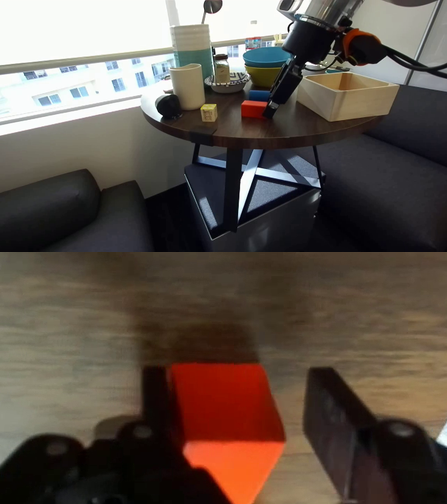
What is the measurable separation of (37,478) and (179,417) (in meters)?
0.055

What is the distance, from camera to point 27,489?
0.337ft

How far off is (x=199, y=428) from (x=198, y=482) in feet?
0.166

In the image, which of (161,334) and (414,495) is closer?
(414,495)

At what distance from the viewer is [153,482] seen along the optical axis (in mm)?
102

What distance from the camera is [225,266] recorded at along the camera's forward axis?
0.146 metres

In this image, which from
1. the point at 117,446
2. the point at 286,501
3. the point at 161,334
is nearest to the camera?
the point at 117,446

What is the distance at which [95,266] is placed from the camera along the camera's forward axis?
136 mm

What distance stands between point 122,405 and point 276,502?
0.100m

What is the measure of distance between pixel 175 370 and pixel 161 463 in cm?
5.6

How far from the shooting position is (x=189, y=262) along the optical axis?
14.2 cm

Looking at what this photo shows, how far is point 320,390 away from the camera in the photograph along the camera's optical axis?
6.38 inches

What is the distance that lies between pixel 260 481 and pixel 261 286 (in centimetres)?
5.6

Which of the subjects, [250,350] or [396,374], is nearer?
[250,350]

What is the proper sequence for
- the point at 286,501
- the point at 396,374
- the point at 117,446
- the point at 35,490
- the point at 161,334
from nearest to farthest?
1. the point at 35,490
2. the point at 117,446
3. the point at 161,334
4. the point at 396,374
5. the point at 286,501

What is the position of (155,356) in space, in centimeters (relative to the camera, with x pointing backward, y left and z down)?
(-16.6, 2.0, -0.6)

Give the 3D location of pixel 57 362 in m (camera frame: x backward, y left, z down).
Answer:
(-0.158, 0.047, -0.004)

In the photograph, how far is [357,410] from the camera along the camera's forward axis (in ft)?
0.481

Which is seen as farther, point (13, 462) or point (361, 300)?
point (361, 300)

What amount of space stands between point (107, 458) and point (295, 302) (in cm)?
7.0

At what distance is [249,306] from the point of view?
159 mm

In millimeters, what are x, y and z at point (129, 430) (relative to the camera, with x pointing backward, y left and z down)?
(-127, 21, 12)

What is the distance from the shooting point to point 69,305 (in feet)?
0.472
